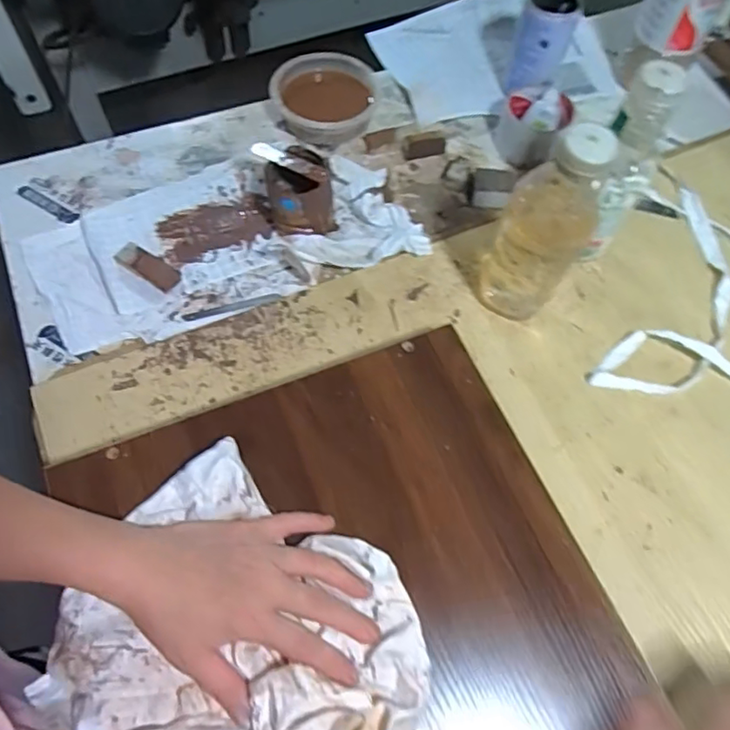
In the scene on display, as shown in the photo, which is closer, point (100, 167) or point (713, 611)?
point (713, 611)

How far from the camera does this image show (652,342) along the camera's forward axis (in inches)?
22.76

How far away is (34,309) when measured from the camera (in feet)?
1.919

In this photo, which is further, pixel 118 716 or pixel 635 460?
pixel 635 460

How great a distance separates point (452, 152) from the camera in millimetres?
718

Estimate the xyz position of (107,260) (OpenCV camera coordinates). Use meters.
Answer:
(-0.261, -0.105, 0.599)

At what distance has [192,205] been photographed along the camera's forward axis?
656 millimetres

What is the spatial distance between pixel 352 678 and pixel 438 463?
0.168 metres

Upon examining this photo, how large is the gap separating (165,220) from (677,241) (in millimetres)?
558

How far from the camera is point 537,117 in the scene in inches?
27.74

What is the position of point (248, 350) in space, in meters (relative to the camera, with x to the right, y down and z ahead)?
(-0.110, -0.014, 0.558)

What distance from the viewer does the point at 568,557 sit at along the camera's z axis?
445mm

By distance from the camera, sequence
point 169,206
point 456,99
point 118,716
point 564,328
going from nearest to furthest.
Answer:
point 118,716 → point 564,328 → point 169,206 → point 456,99

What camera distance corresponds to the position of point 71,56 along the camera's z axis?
1.341m

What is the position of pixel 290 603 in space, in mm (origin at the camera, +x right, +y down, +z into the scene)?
(-50, 158, 393)

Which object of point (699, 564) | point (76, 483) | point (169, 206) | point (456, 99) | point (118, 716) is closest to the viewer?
point (118, 716)

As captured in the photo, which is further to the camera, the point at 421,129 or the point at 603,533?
the point at 421,129

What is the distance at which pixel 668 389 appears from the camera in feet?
1.837

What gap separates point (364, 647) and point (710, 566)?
12.04 inches

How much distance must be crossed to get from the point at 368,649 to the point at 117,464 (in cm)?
23.4

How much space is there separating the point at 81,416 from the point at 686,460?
54.1 centimetres

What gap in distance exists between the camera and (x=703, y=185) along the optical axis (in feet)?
2.199

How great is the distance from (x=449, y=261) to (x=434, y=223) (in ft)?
0.233
